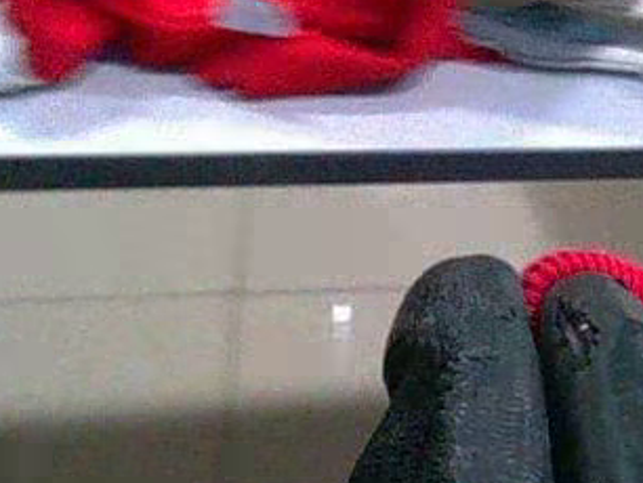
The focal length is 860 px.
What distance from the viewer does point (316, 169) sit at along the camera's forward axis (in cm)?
32.9

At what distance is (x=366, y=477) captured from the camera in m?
0.067

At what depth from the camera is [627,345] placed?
0.072m

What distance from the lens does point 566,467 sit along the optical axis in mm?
64

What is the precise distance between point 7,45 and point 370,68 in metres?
0.144

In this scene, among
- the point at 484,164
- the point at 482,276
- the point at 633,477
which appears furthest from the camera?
the point at 484,164

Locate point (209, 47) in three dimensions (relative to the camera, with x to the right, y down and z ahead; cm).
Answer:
(-4.5, -7.9, 36.1)

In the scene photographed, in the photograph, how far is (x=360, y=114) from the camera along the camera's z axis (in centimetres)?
34.8

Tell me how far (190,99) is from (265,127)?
36 mm

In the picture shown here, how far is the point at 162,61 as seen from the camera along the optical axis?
1.214ft

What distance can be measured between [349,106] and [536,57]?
0.095m

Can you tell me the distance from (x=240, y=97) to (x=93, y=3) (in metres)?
0.073

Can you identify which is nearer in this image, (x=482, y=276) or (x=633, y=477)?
(x=633, y=477)

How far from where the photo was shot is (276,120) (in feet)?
1.127

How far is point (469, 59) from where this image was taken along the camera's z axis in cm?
38.6

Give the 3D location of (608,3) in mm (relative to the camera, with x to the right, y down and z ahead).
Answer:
(135, -113, 388)

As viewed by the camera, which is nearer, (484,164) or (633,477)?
(633,477)

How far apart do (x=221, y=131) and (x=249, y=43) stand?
1.71 inches

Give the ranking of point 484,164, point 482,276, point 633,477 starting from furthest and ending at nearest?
point 484,164, point 482,276, point 633,477

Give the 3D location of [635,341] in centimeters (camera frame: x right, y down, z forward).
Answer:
(2.8, 0.9, 7.3)

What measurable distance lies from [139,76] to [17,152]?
6.4cm

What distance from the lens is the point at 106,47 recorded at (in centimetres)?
38.2
